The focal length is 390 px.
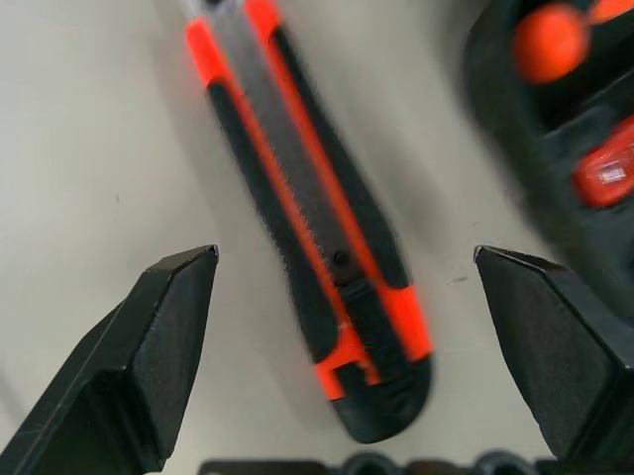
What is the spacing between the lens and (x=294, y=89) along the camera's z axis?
0.12 meters

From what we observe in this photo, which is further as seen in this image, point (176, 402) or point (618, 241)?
point (618, 241)

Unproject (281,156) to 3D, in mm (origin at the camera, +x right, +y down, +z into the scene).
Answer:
(-11, -25, 118)

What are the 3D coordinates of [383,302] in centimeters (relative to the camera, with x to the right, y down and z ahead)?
(2.0, 1.9, 11.9)

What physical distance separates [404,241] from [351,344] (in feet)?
0.13

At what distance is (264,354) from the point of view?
0.13m

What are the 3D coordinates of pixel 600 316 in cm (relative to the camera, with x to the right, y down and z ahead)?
(4.8, 1.3, 6.5)

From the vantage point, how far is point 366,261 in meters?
0.12

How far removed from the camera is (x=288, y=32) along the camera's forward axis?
124mm

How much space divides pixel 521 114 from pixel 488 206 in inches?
1.29

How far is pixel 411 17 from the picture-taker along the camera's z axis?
0.13 m

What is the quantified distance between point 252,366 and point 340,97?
0.302 ft

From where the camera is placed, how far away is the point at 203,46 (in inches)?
4.69

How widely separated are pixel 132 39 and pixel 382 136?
0.278 feet

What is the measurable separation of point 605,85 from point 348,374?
0.12 m

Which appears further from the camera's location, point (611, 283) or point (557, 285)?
point (611, 283)

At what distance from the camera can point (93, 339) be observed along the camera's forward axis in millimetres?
64

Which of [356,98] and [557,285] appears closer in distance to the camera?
[557,285]

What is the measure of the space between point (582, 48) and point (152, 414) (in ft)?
0.47

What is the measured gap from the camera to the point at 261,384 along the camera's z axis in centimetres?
12.7

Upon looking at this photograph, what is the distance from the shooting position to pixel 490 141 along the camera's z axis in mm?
129
